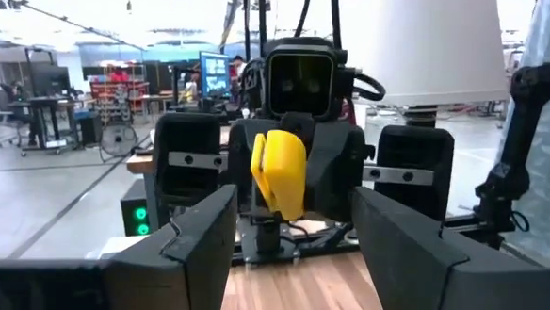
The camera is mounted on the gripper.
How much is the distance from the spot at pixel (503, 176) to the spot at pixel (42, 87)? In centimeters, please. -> ~614.6 cm
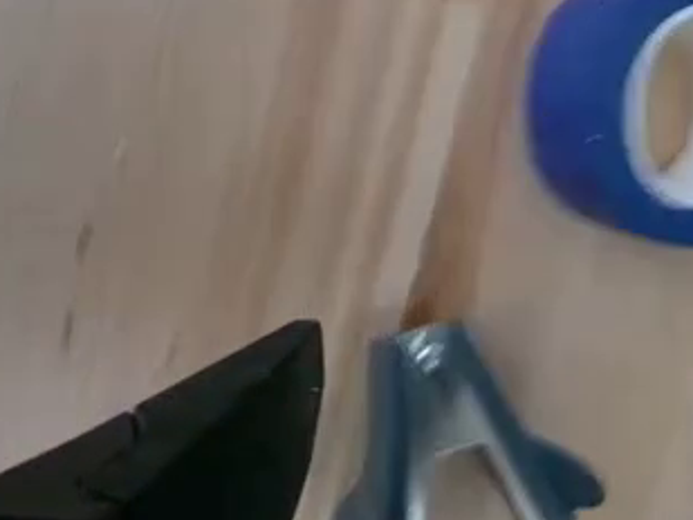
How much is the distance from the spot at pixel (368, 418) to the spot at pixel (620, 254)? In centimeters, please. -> ~7.4 cm
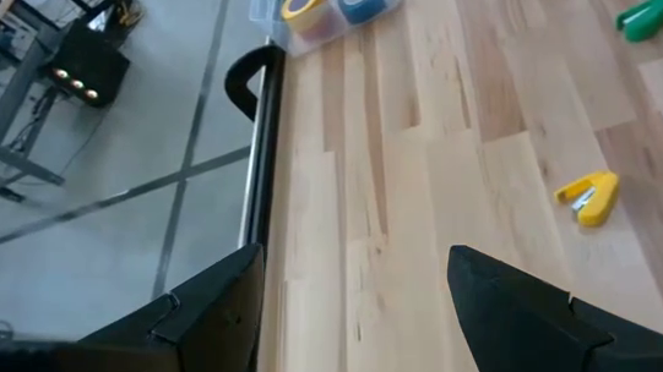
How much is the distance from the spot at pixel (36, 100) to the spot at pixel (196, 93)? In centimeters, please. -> ~163.3 cm
